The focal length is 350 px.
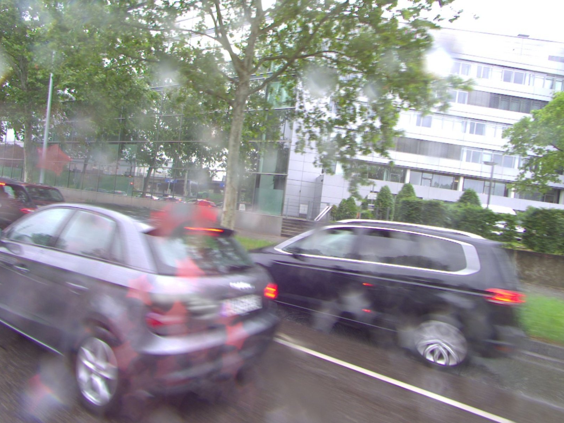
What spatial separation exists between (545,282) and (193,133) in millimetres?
27767

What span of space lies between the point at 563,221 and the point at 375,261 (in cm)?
1413

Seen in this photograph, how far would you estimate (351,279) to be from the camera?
4.62 metres

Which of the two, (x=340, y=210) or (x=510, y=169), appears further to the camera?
(x=510, y=169)

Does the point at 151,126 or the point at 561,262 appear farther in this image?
the point at 151,126

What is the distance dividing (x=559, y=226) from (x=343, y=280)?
46.8 ft

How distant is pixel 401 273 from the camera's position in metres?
4.35

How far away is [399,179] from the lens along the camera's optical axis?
47.0 meters

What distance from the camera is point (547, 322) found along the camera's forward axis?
5.88 metres

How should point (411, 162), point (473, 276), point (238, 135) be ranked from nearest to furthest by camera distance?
point (473, 276), point (238, 135), point (411, 162)

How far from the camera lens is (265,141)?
15.1 metres

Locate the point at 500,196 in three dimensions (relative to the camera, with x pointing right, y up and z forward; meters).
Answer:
(25.59, 1.70, 40.12)

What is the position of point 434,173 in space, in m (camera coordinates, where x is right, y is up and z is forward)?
(20.91, 5.01, 47.38)

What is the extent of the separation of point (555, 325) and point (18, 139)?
1379 inches

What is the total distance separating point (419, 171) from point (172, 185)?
3412 centimetres

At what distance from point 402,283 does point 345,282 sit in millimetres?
757

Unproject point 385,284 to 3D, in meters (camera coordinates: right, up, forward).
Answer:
(1.34, -0.91, 4.42)

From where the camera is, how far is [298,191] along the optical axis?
148ft

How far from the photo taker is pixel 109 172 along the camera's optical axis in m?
49.2

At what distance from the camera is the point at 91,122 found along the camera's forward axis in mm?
17765

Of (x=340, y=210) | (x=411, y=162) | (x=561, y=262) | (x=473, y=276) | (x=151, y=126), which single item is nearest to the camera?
(x=473, y=276)

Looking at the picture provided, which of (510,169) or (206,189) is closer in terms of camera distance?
(206,189)

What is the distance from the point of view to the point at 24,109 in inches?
773
